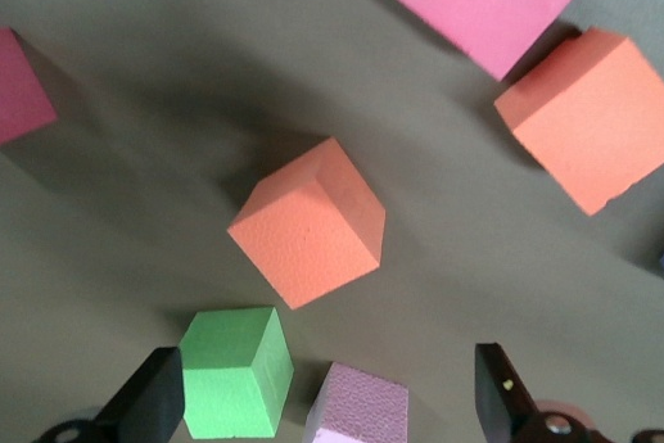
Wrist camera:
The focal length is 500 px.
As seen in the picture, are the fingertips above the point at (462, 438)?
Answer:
yes
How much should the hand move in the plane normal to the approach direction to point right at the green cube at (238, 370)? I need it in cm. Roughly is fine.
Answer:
left by 6 / down by 8
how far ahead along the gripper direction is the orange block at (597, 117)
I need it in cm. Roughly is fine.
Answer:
6
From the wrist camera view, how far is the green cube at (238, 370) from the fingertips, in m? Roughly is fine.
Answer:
0.16
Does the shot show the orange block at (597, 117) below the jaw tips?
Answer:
no
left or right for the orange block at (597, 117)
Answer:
right
